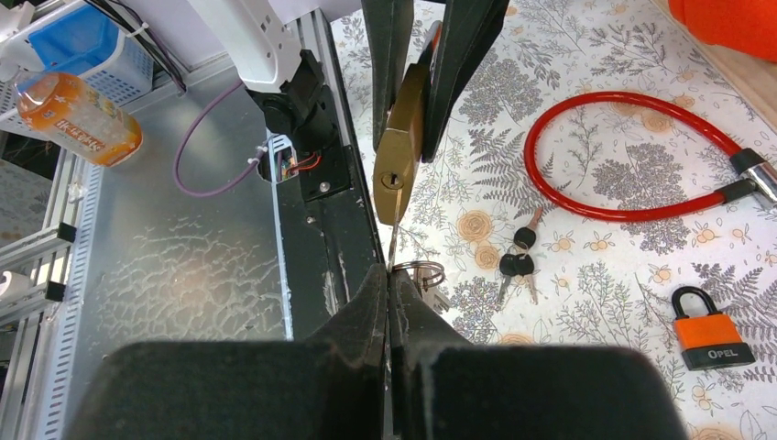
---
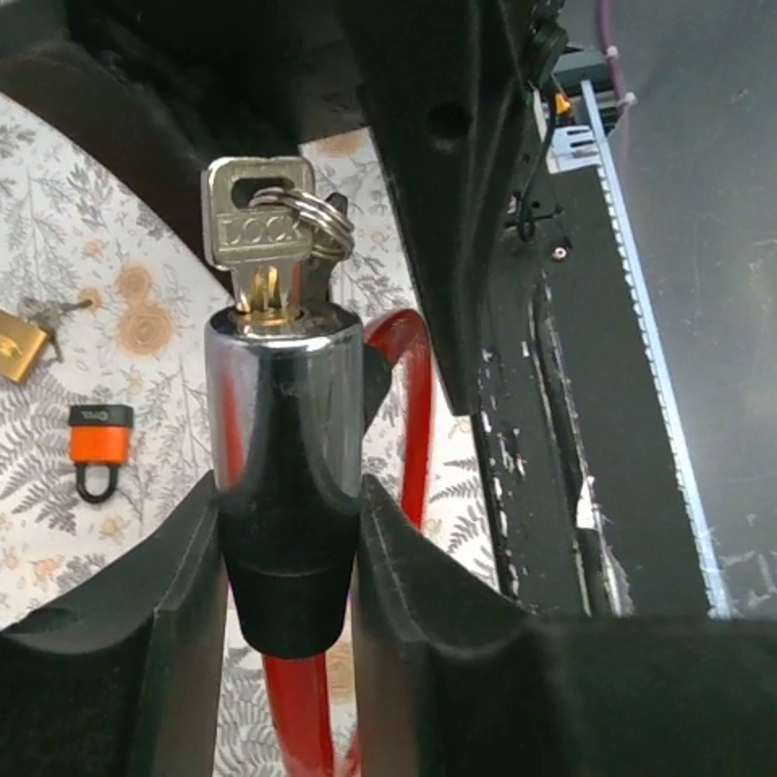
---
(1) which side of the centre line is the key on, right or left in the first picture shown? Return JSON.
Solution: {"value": "right"}
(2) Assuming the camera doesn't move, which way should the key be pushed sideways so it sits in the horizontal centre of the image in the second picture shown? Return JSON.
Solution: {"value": "right"}
